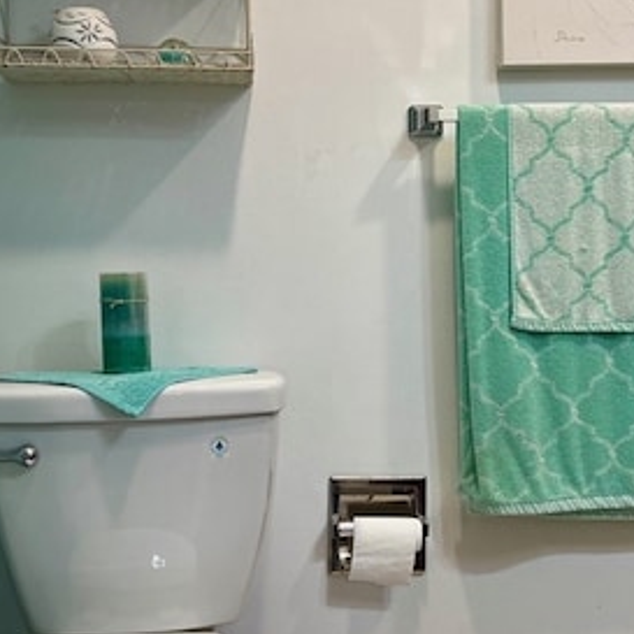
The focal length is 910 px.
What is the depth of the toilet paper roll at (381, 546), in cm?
146.8
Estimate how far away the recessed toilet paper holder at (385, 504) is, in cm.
154.3
